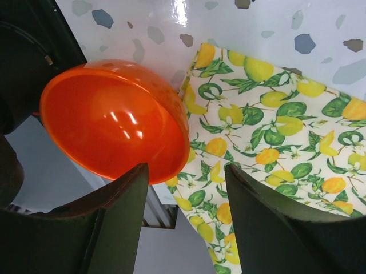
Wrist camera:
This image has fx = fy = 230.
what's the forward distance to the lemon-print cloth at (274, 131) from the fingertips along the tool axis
57 mm.
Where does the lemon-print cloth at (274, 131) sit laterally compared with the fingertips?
82 mm right.
